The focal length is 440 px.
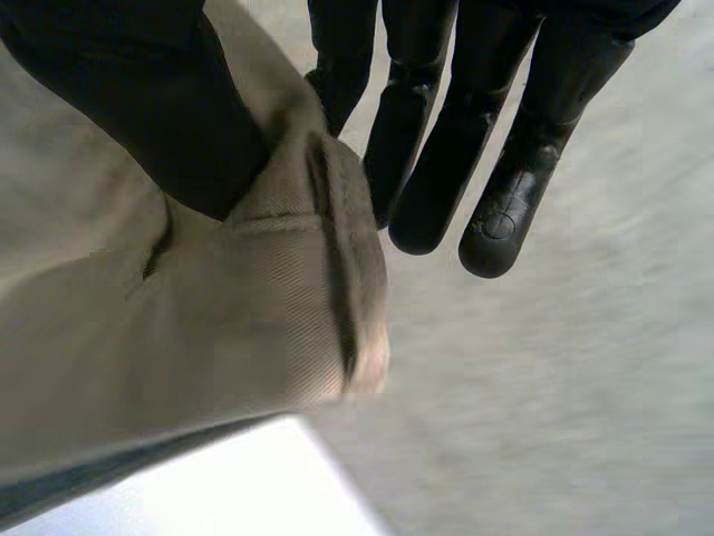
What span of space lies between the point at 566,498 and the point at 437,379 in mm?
258

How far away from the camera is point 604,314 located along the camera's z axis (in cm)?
66.6

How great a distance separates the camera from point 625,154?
67.1 centimetres

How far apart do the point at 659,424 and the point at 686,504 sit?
0.11 meters

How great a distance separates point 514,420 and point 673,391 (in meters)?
0.23

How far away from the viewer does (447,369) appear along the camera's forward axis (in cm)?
72.0

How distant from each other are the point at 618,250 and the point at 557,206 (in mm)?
112

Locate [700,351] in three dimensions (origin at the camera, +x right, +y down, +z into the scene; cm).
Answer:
(50.3, 12.6, 63.1)

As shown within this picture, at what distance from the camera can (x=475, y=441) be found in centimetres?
70.3

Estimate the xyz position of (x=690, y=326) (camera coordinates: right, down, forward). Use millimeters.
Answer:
(493, 91, 636)

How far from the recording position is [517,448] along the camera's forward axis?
68.7 centimetres

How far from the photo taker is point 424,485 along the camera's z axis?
0.72 meters

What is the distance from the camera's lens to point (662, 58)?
0.67 metres

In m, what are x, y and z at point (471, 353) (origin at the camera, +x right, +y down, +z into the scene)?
(0.192, 0.144, 0.712)

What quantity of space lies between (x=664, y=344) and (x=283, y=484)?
23.51 inches

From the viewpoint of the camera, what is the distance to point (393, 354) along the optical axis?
744 mm

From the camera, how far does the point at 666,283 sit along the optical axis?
64.7 centimetres

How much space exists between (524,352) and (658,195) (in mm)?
309
